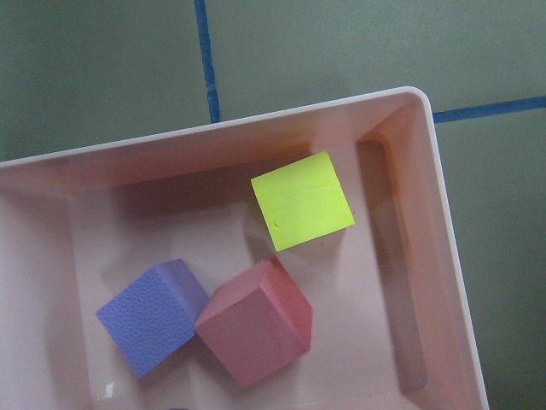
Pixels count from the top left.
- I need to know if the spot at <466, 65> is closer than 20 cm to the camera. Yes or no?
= No
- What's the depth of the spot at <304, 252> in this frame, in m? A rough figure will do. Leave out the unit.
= 0.35
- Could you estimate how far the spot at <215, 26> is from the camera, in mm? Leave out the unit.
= 379
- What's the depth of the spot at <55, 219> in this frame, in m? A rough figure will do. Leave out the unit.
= 0.36
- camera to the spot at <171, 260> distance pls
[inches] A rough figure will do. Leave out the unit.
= 14
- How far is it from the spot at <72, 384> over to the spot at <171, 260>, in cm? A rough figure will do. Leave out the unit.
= 14
